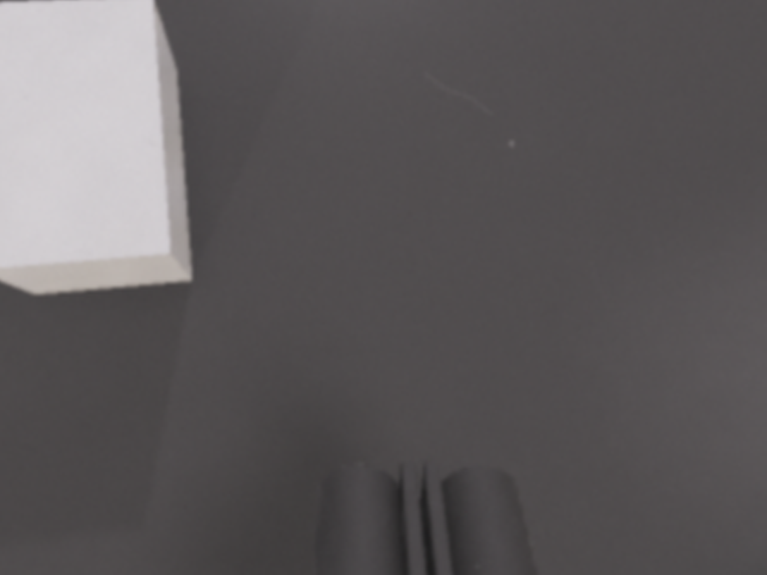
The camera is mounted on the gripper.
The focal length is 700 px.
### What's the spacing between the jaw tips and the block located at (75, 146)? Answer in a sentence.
The block located at (75, 146) is located 4.3 in from the end effector's fingertips.

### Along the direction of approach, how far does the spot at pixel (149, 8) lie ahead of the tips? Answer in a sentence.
The fingertips would draw level with the spot at pixel (149, 8) after a forward move of 4.3 in.

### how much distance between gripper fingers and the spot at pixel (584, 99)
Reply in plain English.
Straight-line range from the fingertips to the spot at pixel (584, 99): 6.2 in.

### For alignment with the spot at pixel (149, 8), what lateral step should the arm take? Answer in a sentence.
To line the gripper up with the spot at pixel (149, 8), it needs to move 2.2 in left.

